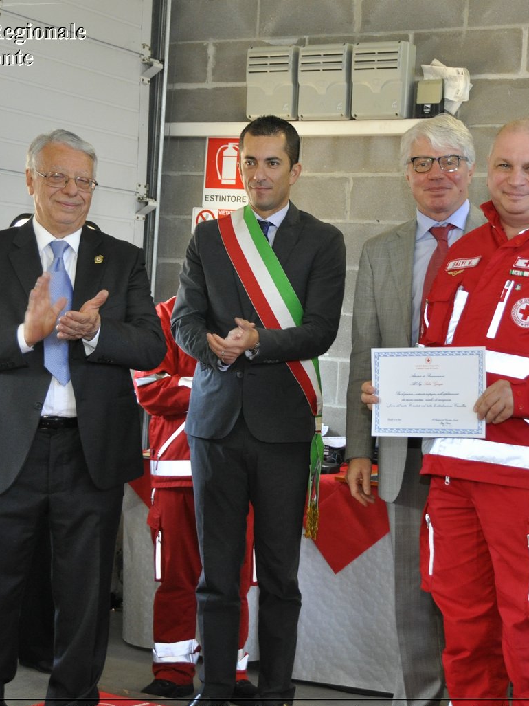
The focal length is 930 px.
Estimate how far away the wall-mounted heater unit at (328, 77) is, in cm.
446.5
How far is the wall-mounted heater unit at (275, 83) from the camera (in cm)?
458.2
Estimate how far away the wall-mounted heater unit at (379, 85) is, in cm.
431.6
